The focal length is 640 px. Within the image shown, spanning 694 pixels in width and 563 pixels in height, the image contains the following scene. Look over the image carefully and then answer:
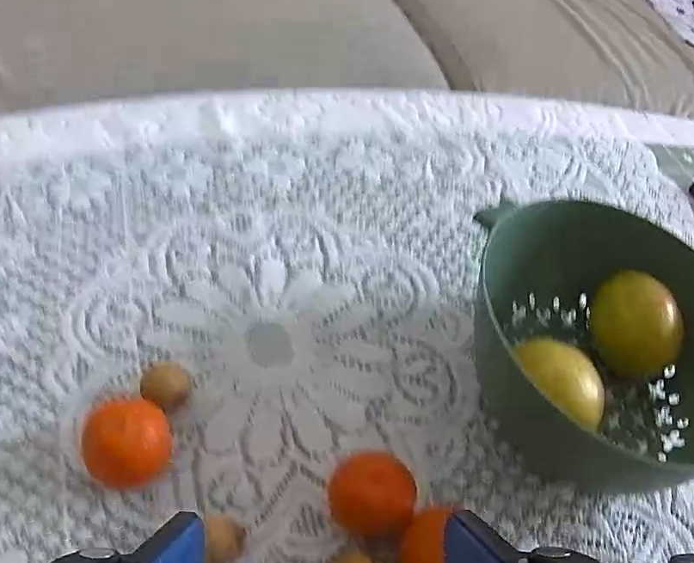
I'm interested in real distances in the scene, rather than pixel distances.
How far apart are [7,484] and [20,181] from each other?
0.258 m

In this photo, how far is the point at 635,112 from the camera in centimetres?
71.0

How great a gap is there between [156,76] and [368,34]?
26.5cm

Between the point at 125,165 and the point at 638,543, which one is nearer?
the point at 638,543

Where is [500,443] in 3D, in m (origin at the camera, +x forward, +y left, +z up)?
(0.358, -0.090, -0.093)

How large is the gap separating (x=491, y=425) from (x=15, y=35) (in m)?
0.629

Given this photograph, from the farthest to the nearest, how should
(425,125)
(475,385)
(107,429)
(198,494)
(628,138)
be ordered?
(628,138)
(425,125)
(475,385)
(198,494)
(107,429)

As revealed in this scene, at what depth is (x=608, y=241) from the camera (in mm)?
407

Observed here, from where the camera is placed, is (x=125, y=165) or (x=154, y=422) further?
(x=125, y=165)

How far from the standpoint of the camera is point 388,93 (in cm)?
61.1

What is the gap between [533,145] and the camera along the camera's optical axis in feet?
1.946

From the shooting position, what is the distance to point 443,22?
0.787m

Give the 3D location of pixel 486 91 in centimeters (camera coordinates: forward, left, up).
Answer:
(70.7, -15.9, 22.1)

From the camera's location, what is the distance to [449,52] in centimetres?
75.3

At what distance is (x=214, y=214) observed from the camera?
0.452 m

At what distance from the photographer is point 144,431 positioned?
291 mm

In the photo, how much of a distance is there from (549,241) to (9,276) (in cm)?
35.6

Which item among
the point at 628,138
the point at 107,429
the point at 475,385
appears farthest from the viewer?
the point at 628,138

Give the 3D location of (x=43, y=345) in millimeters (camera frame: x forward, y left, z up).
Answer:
(353, 181, -34)

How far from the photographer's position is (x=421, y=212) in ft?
1.607

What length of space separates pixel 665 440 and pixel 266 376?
26.1cm

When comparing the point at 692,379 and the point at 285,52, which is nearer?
the point at 692,379

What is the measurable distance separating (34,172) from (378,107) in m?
0.311
